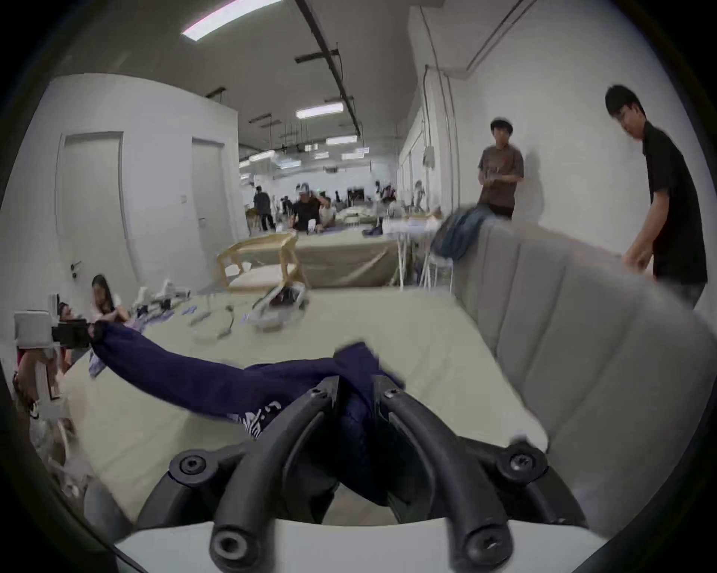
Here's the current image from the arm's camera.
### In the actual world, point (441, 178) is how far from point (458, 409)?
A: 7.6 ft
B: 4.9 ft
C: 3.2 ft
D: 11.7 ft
D

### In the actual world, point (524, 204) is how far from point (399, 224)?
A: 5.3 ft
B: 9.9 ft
A

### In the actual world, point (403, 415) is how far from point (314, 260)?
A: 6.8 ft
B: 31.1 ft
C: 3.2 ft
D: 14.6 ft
A

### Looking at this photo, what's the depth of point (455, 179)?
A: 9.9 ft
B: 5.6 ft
A

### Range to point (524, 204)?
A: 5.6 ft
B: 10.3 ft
A

